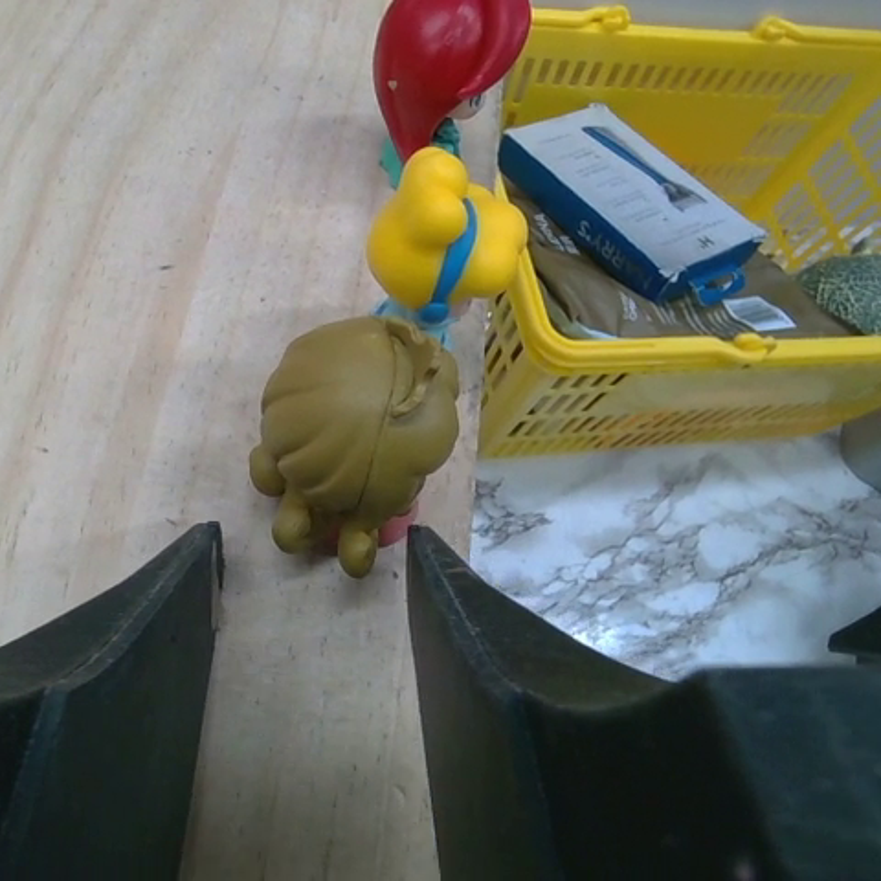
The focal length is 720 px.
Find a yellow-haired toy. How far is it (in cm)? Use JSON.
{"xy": [445, 243], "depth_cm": 14.0}
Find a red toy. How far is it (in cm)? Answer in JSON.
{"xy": [441, 50], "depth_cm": 16.9}
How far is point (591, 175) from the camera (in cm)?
56.5
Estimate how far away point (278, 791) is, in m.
0.138
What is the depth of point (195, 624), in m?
0.125
